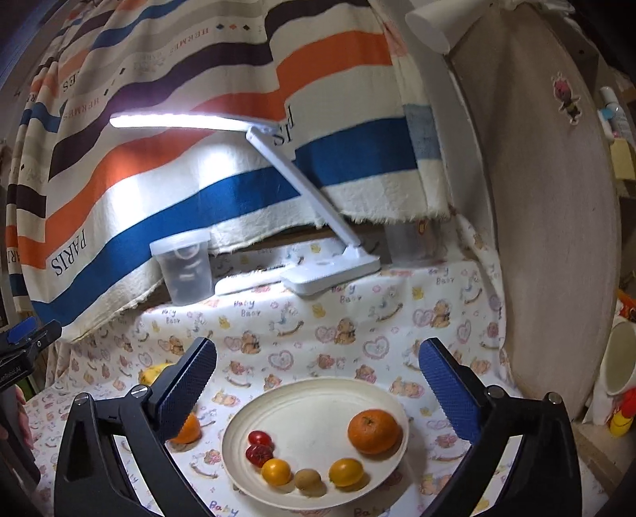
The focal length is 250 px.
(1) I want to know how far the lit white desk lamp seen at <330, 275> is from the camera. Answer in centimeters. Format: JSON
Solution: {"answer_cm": 30.0}
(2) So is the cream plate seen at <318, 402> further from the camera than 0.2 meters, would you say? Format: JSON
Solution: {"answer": true}
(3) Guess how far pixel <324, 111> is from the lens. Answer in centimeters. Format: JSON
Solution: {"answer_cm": 25.2}
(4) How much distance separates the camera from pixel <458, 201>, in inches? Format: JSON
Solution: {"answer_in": 12.6}
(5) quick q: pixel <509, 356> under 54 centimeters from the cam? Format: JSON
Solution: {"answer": true}
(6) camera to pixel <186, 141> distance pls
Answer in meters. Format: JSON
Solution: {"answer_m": 0.324}
